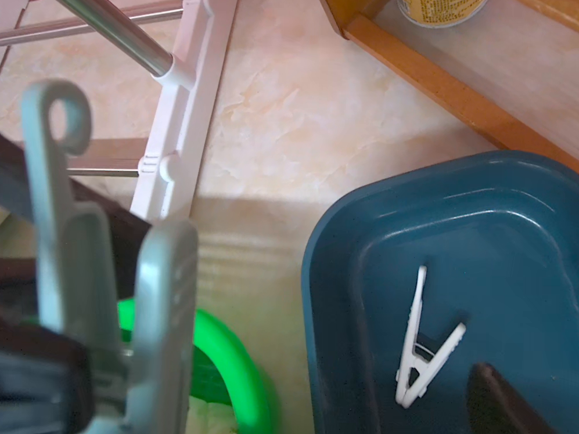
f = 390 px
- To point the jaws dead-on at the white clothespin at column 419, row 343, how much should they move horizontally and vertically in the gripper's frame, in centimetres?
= 6.2 right, 12.3 down
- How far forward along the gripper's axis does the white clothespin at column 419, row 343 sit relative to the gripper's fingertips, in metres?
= 0.119
